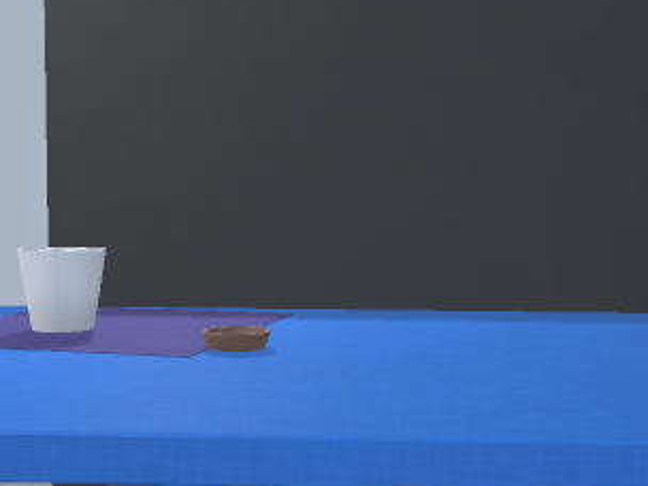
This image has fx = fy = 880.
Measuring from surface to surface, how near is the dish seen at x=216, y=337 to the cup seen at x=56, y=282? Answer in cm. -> 15.5 centimeters
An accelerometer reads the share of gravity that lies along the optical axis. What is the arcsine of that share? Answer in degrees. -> 2°
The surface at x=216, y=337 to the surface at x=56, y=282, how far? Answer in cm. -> 20.0 centimeters
